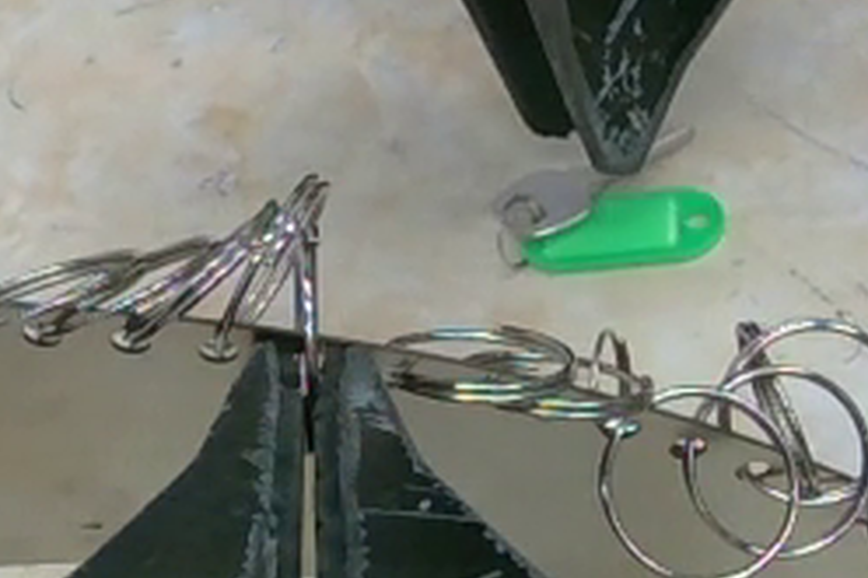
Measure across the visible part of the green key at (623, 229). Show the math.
Actual size ≈ 4.6 cm
Edges: (531, 239), (726, 219)
Size in the image = √((726 - 531)² + (239 - 219)²) = 196 px
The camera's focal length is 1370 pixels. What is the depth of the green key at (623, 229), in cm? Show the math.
Distance from the camera = focal length · actual size / size in the image = 1370 · 4.6 / 196 = 32.2 cm
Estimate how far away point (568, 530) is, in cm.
16.6
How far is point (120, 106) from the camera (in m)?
0.429
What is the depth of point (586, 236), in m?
0.327
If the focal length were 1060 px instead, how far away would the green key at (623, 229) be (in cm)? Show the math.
Distance from the camera = focal length · actual size / size in the image = 1060 · 4.6 / 196 = 24.9 cm
